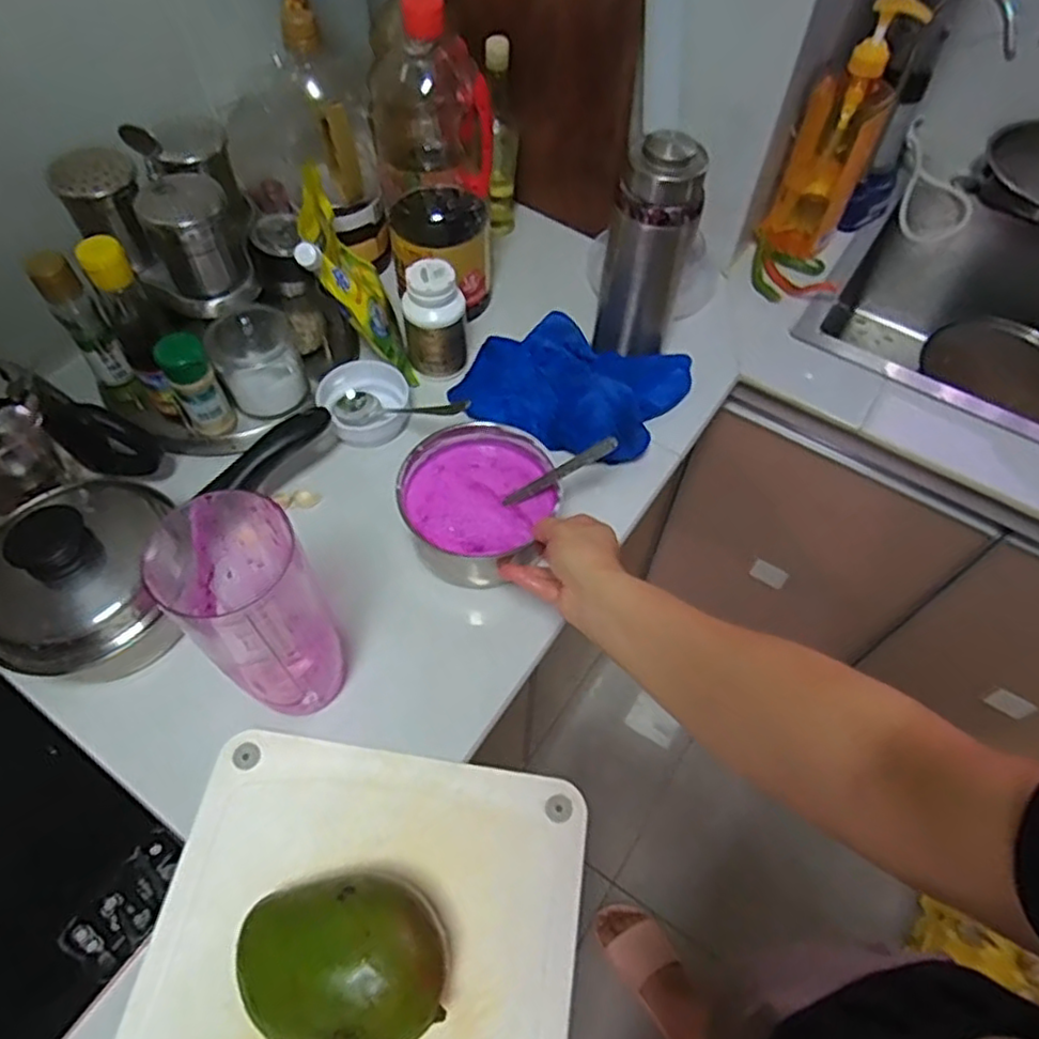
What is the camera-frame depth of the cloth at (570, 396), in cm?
74.0
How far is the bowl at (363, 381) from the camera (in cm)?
72.5
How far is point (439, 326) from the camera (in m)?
0.698
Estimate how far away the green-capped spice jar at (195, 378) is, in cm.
65.6
